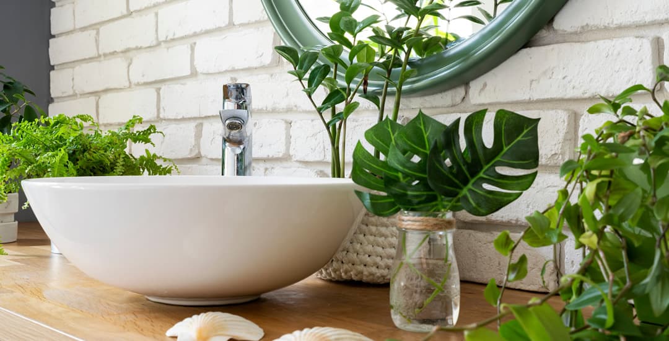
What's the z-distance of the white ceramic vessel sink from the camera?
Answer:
1117 millimeters or so.
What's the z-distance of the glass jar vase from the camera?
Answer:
1109 millimeters or so.
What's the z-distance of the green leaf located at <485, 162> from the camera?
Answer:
1124 millimeters or so.
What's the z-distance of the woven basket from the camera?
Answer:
1380 millimeters or so.
